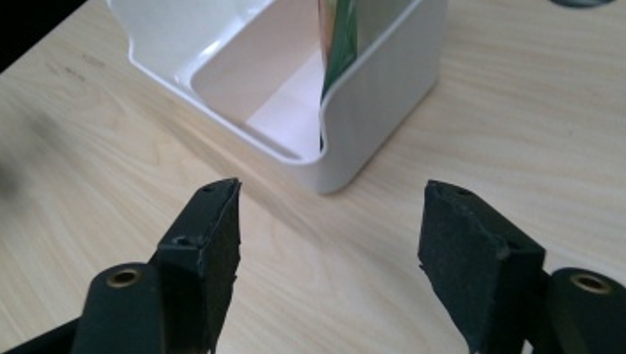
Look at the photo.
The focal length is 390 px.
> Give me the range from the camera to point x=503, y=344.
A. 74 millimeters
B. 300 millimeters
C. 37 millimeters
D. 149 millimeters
A. 74 millimeters
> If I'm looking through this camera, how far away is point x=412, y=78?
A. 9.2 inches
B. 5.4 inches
A. 9.2 inches
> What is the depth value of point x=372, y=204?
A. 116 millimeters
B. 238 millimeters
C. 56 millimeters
B. 238 millimeters
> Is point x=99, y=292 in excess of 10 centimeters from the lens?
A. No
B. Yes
A. No
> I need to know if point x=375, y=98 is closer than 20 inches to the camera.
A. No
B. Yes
B. Yes
